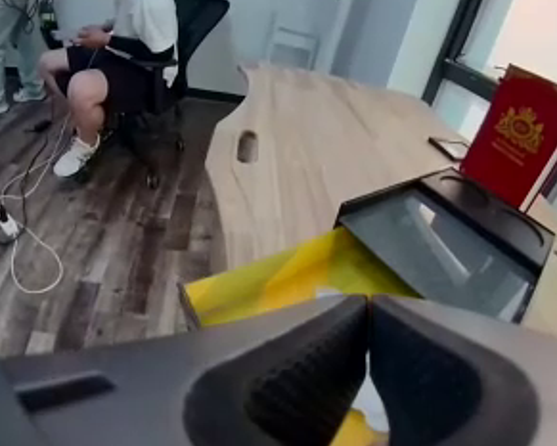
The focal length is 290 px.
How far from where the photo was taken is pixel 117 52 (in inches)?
41.68

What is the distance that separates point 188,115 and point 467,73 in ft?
6.553

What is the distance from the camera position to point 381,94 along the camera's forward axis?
1.004 meters

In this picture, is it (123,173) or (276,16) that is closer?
(123,173)

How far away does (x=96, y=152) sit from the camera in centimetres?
144.9

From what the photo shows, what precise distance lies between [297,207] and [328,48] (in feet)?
6.165

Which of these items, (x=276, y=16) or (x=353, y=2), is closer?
(x=353, y=2)

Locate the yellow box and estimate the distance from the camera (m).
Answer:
(272, 272), 0.282 m

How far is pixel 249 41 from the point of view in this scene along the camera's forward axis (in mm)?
2113

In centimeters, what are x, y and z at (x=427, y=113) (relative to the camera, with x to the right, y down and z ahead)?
(54.6, -39.7, 91.9)

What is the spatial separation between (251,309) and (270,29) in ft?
7.876

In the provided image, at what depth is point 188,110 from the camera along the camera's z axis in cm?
228.2

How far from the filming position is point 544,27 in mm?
654

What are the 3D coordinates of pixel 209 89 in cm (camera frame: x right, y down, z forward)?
(-64.6, -112.3, 239.5)

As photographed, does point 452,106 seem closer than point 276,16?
Yes

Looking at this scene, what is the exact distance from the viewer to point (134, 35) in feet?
3.325

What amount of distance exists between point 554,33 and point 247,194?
4.241 ft

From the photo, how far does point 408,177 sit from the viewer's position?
0.513 m
